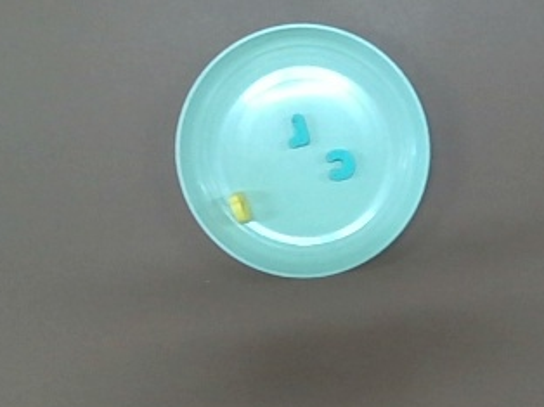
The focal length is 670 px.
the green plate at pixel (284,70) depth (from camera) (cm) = 53.4
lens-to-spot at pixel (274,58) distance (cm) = 53.0
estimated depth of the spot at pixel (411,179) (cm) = 52.4
